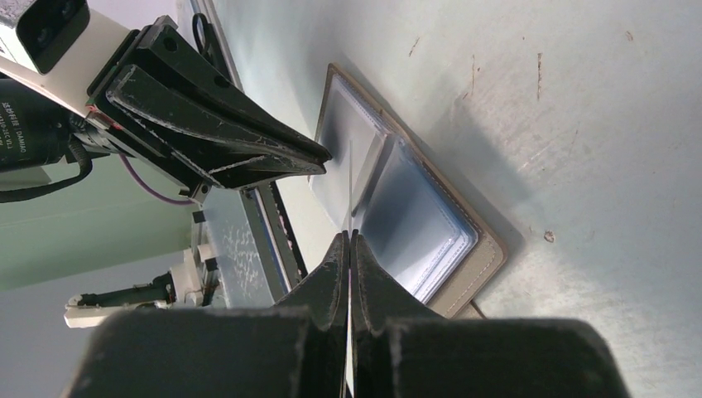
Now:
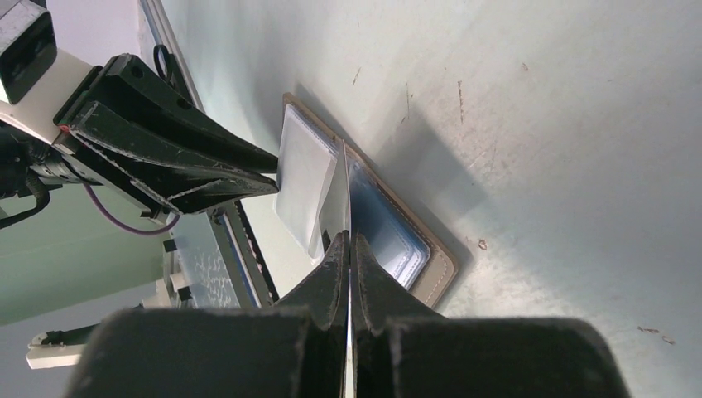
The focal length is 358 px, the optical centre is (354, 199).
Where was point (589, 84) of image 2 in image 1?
out of view
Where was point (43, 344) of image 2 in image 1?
[79, 305]
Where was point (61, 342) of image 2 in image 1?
[97, 303]
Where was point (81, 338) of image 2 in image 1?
[115, 301]
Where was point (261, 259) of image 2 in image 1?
[291, 236]
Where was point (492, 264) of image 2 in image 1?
[558, 258]
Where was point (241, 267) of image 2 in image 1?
[270, 243]
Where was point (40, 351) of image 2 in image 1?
[76, 311]
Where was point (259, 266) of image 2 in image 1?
[289, 243]
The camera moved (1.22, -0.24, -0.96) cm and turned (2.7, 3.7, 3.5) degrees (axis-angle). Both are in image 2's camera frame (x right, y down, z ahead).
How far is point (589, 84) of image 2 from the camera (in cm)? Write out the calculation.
In image 1: out of view, so can't triangulate
Depth by eye ≈ 10.2 cm
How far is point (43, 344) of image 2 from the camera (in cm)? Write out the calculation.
In image 1: (79, 305)
Lens distortion: small
Corrected for the turn = (79, 305) rotated by (-2.7, -3.7, -3.5) degrees = (43, 349)
Disparity in y = 349 - 344 = 5 px, too small to triangulate
Depth by eye ≈ 87.6 cm
